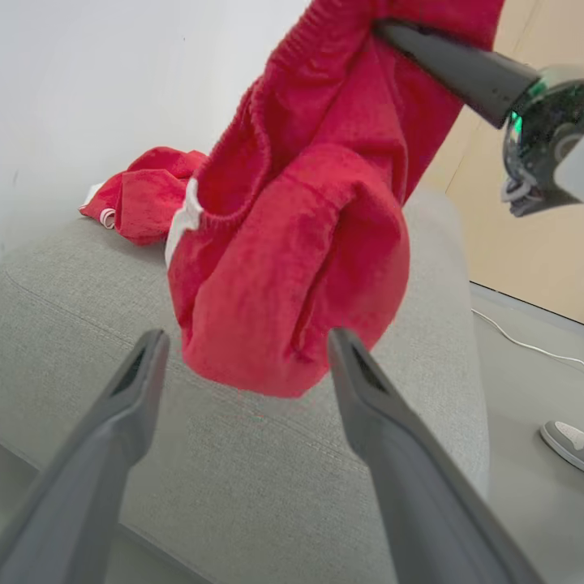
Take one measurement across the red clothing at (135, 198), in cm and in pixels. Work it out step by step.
Actual size ≈ 10.8 cm
Edge pixels: (118, 230), (165, 147)
Size in pixels = sqrt((165 - 118)^2 + (230 - 147)^2) = 95 px
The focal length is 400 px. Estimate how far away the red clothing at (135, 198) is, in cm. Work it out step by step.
Depth = focal length * actual size / size in pixels = 400 * 10.8 / 95 = 45.5 cm
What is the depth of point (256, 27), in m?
0.96
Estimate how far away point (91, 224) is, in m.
0.49
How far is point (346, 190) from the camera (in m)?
0.18
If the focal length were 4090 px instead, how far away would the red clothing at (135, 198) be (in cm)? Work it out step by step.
Depth = focal length * actual size / size in pixels = 4090 * 10.8 / 95 = 465.0 cm
